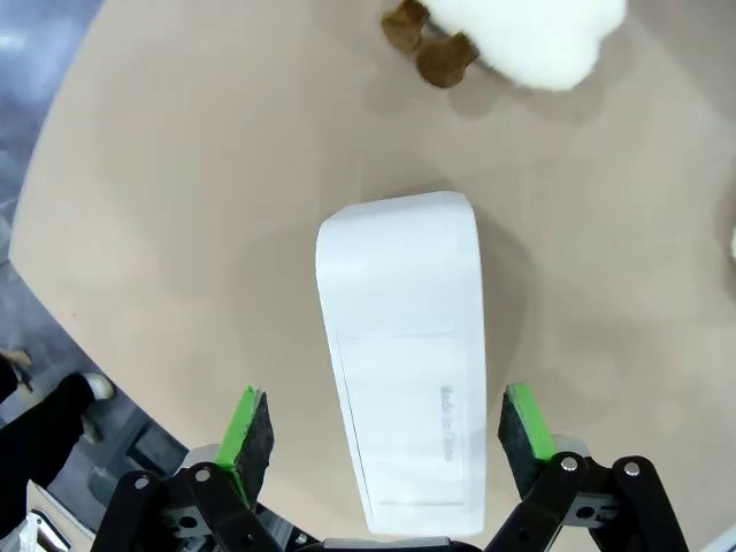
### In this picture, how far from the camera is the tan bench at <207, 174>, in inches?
approximately 7 in

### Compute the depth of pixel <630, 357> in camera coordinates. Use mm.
approximately 179 mm

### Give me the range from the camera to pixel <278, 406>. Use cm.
approximately 22 cm

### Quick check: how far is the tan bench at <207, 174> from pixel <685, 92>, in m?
approximately 0.23 m

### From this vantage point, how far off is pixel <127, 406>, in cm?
approximately 145 cm

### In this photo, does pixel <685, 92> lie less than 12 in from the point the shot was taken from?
yes

